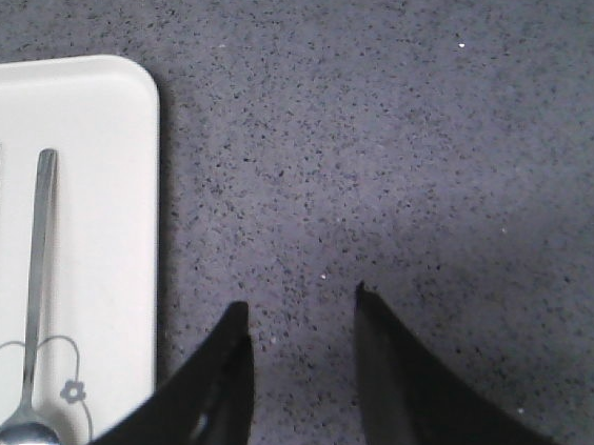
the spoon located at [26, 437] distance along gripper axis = 8.0 centimetres.
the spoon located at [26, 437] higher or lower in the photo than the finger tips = Lower.
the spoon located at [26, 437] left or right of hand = Left.
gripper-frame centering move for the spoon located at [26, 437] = Left: 12.1 centimetres and down: 11.1 centimetres.
